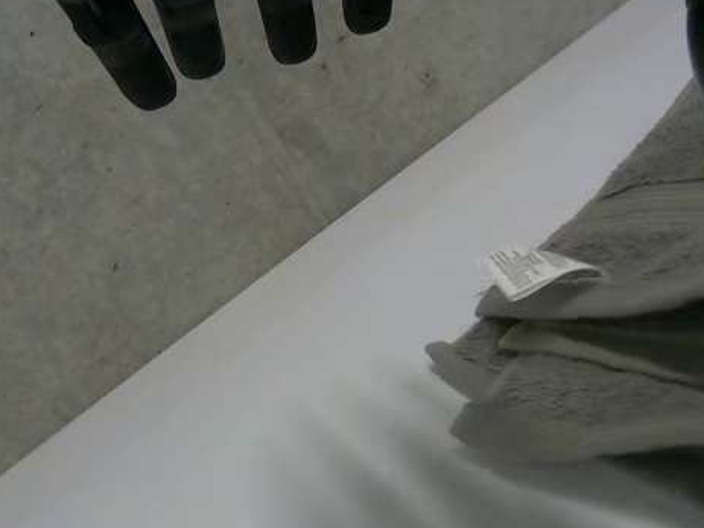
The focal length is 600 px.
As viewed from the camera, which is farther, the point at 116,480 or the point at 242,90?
the point at 242,90

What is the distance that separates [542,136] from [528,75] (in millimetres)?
255

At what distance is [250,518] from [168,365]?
12.25 inches

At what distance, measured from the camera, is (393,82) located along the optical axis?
71.9 centimetres

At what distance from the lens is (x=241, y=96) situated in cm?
65.1

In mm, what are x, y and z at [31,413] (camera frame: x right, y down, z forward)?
(-316, 147, 605)

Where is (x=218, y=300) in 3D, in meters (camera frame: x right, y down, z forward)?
(-0.146, 0.040, 0.664)

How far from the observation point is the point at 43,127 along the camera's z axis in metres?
0.580

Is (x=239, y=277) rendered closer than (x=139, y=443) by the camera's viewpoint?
No

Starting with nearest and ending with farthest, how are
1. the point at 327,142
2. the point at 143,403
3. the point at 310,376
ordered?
the point at 310,376
the point at 143,403
the point at 327,142

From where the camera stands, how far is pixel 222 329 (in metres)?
0.598

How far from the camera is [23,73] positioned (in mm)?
568

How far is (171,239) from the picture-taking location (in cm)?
63.9

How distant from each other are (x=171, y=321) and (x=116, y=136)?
0.653 feet

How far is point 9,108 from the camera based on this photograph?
56.7cm

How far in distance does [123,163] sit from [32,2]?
0.164 meters

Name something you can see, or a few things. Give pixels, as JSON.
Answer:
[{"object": "label", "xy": [534, 268]}]

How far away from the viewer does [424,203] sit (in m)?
0.592
